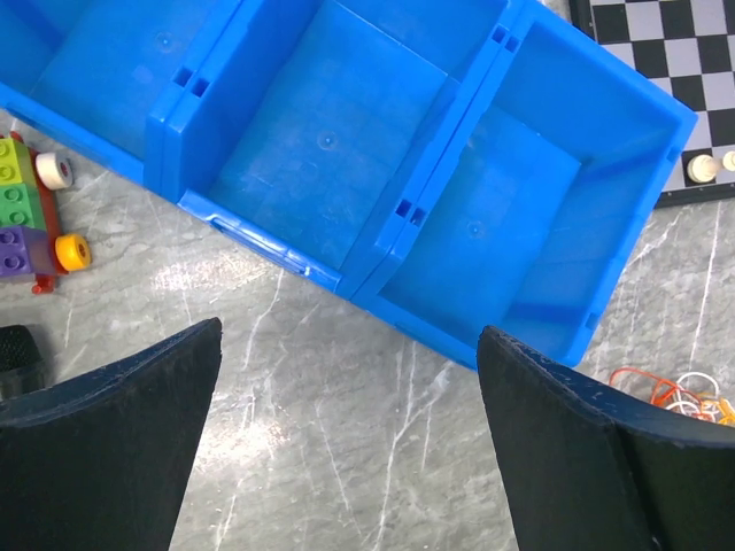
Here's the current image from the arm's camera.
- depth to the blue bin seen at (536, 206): 0.41 metres
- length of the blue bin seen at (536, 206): 0.24 metres
